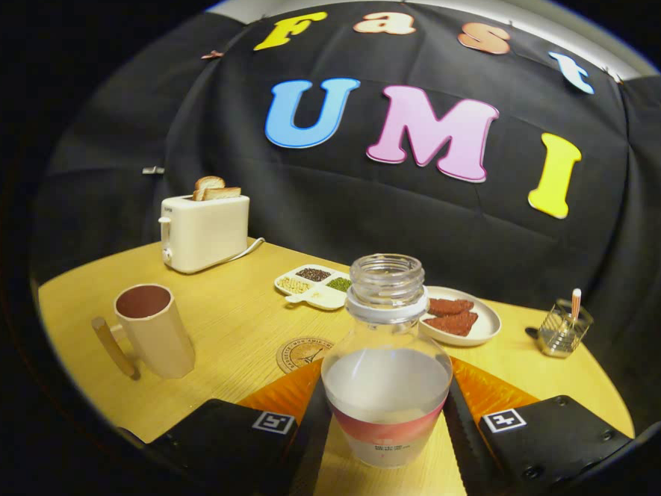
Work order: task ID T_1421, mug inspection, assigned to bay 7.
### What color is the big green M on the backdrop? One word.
Pink

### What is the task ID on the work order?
The task ID is T_1421.

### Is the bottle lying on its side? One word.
No

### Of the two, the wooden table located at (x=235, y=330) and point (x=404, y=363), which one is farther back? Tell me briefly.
That would be the wooden table located at (x=235, y=330).

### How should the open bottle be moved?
Keep it upright, grip gently

